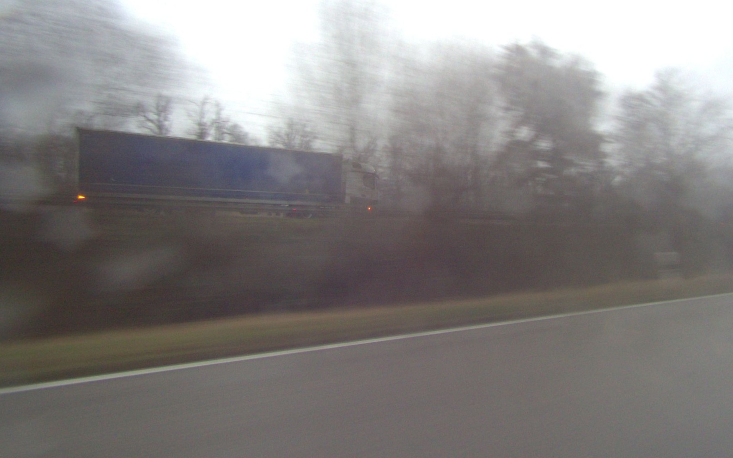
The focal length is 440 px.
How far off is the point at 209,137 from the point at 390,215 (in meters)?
4.82

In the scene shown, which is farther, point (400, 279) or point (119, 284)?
point (400, 279)

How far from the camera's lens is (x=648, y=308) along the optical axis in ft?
25.5

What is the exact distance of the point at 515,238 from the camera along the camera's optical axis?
44.9 feet

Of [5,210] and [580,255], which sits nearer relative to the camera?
[5,210]

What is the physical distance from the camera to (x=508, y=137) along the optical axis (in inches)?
654

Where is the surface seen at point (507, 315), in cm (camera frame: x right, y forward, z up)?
(224, 694, -132)

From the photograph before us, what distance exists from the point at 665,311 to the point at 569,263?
8.68 metres

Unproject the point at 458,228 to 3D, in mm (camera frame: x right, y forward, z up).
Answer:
(2645, 12637, 28)

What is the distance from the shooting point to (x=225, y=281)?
30.3 feet

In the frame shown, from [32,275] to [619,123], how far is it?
23731 mm

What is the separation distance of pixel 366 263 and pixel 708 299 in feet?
23.9

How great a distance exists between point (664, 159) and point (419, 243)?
1584 cm

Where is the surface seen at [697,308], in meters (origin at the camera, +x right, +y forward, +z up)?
(6.03, 7.86, -1.40)

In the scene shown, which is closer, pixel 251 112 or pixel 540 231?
pixel 251 112

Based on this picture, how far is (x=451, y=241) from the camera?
40.9 ft

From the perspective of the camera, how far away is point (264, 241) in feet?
32.7

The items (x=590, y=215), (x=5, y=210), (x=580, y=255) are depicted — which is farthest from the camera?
(x=590, y=215)

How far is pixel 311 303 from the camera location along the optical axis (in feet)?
32.9

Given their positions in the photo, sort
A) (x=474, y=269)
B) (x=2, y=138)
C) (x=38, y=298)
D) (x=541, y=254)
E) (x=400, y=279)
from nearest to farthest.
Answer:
1. (x=2, y=138)
2. (x=38, y=298)
3. (x=400, y=279)
4. (x=474, y=269)
5. (x=541, y=254)

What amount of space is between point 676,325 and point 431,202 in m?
6.76

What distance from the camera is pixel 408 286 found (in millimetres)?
11362

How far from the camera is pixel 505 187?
46.5 ft
